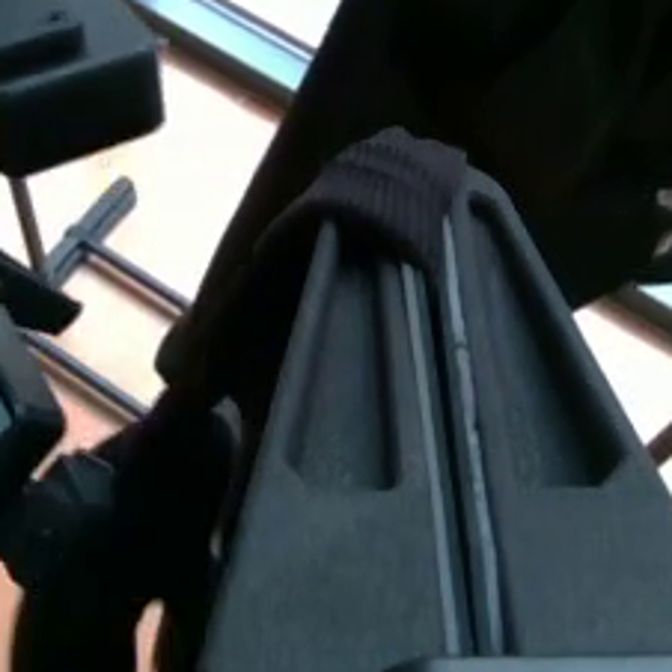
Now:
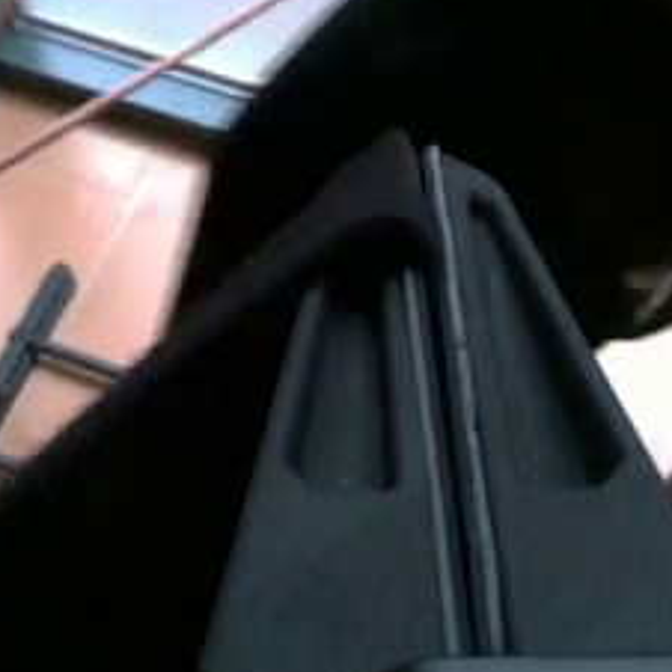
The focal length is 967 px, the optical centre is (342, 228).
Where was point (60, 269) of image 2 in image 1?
[124, 182]
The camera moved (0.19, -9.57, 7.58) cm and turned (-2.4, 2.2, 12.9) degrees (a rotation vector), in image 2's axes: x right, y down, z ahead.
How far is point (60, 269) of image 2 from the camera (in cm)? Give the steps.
Match in image 1: (124, 182)
Lens distortion: small
Corrected for the turn = (124, 182) rotated by (2.4, -2.2, -12.9) degrees = (75, 196)
Disparity in y = 196 - 269 = -73 px
Pixels from centre = 196 - 228 = -32 px
Depth = (focal length * move down - pixels from centre * move ahead) / disparity = (967 * (-9.57) - (-32) * 7.58) / (-73) = (-9254.19 - (-242.56)) / (-73) = -9011.63 / (-73) = 123.4 cm
